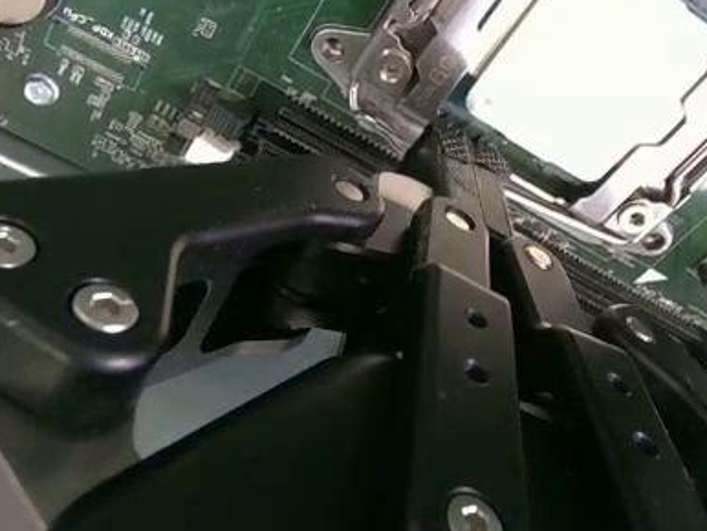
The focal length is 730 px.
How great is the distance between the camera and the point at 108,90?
0.169 metres

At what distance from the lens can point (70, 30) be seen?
0.527ft

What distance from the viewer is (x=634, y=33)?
0.139 meters

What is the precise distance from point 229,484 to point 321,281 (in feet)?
0.152

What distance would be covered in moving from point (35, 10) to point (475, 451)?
0.437 feet

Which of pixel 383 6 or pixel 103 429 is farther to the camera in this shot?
pixel 383 6

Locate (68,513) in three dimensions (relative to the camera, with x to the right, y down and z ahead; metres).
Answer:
(-0.022, 0.019, 0.059)

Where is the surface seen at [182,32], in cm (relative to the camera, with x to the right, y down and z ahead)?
(-3.7, -5.1, 15.8)

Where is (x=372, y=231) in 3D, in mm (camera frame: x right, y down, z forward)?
(3, -5, 111)

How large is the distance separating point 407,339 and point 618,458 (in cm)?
2.7

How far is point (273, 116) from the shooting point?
0.161 meters

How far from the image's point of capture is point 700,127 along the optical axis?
153 mm

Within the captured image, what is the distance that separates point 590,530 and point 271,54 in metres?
0.119

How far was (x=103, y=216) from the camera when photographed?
82 millimetres

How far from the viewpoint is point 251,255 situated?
9.6 centimetres

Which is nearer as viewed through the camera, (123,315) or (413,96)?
(123,315)

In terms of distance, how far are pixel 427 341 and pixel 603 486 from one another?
0.024 meters

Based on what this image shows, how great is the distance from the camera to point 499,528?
2.55 inches

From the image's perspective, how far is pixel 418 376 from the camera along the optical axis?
0.079m

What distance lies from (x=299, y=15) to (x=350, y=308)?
73 mm

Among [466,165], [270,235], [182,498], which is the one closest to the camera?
[182,498]

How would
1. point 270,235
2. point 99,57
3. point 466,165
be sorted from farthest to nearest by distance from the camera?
point 99,57, point 466,165, point 270,235
